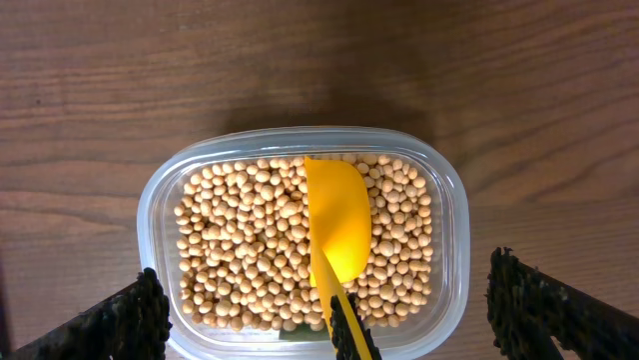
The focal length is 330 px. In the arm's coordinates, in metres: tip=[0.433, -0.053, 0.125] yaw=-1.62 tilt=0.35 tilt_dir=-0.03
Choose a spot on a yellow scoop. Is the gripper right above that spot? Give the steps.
Yellow scoop: at (337, 195)
Going straight down, the gripper lands at: (317, 250)
Offset right in the image ≈ 0.009 m
Offset up in the image ≈ 0.022 m
Image right, in the arm's axes = (cos(yaw), sin(yaw)) = (cos(-1.62), sin(-1.62)) = (-0.049, -0.999)
Image up, in the arm's axes = (-sin(yaw), cos(yaw)) = (0.999, -0.049)
Move = offset right * image right + offset up * image up = 0.009 * (-0.049, -0.999) + 0.022 * (0.999, -0.049) = (0.022, -0.010) m
Goal = tip + move = (0.433, -0.053) + (0.022, -0.010) = (0.455, -0.063) m
Length of the move = sqrt(0.022^2 + (-0.010)^2) = 0.024 m
Lined up (within 0.02 m)? 0.024 >= 0.02, so no
